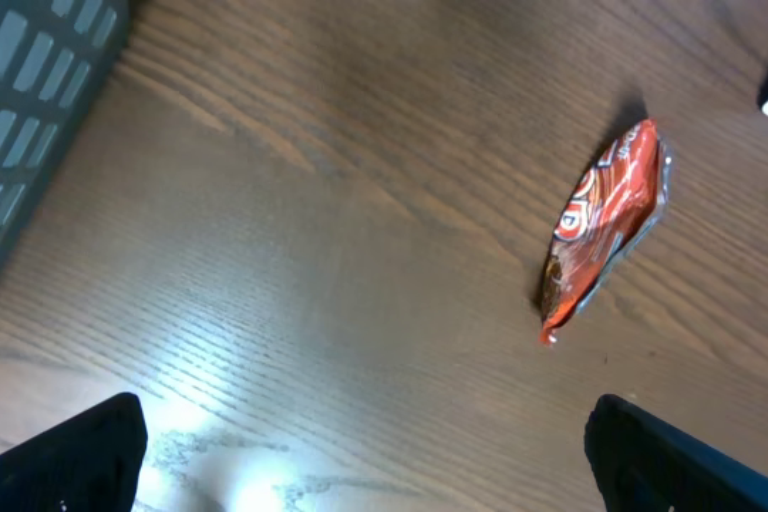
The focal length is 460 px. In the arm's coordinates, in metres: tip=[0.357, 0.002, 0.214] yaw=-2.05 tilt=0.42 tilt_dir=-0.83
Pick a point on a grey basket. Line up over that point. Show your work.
Grey basket: at (9, 57)
Where the gripper would land: (313, 284)
Error right in the picture ≈ -0.125 m
Error up in the picture ≈ 0.106 m
Picture right, in the arm's axes = (cos(yaw), sin(yaw)) = (cos(-2.05), sin(-2.05)) = (-0.461, -0.887)
Picture up, in the arm's axes = (-sin(yaw), cos(yaw)) = (0.887, -0.461)
Move = error right · picture right + error up · picture up = -0.125 · (-0.461, -0.887) + 0.106 · (0.887, -0.461) = (0.152, 0.062) m
Goal = tip + move = (0.357, 0.002) + (0.152, 0.062) = (0.509, 0.064) m
Length of the move = √(0.152² + 0.062²) = 0.164 m
Already lined up (within 0.02 m)? 0.164 ≥ 0.02, so no
